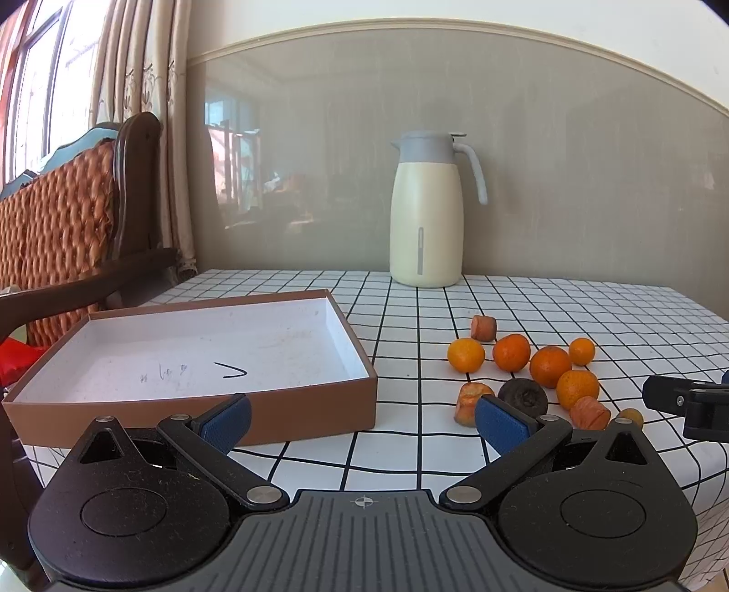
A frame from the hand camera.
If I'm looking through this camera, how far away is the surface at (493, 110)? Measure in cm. It's roughly 56.7 centimeters from the lens.
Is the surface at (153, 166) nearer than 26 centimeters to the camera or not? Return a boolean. false
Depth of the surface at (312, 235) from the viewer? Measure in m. Maybe 0.713 meters.
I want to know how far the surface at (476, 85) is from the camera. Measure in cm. It's 55.4 centimeters away.
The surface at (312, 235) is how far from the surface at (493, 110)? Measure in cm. That's roughly 47.0 centimeters.
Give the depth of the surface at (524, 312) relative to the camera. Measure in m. That's 0.465 meters.
